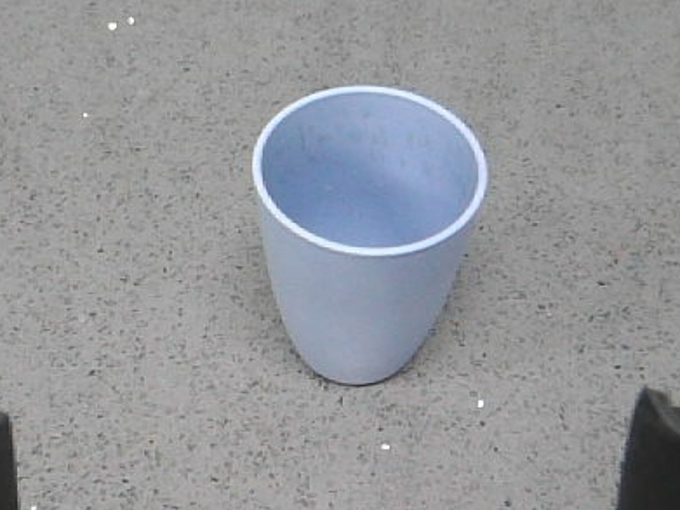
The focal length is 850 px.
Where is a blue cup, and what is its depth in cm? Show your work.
Position in the image: (371, 176)
Opposite edges: (304, 359), (397, 90)
Apparent size = √((397 - 304)² + (359 - 90)²) = 285 px
Physical size ≈ 11.1 cm
Depth = focal length · physical size / apparent size = 850 · 11.1 / 285 = 33.1 cm
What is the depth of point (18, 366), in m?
0.356
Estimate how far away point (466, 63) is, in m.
0.478
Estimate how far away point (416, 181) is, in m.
0.328
